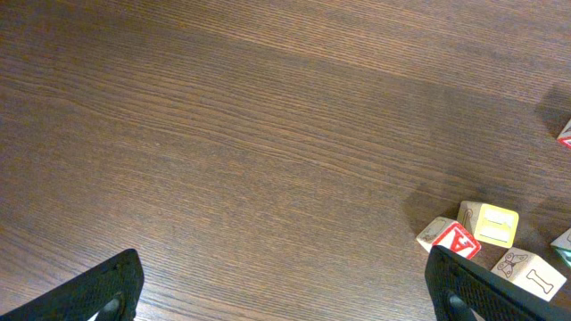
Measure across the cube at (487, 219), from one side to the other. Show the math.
True size ~ 3.0 cm
Edges: (482, 241), (491, 205)
Size in pixels = sqrt((491 - 482)**2 + (241 - 205)**2) = 37 px
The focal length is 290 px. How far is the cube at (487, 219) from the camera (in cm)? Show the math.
Distance = focal length * true size / size in pixels = 290 * 3.0 / 37 = 23.5 cm
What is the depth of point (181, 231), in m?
0.28
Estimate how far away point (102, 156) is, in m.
0.28
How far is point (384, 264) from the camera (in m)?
0.26
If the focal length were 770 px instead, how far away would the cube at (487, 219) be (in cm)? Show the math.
Distance = focal length * true size / size in pixels = 770 * 3.0 / 37 = 62.4 cm
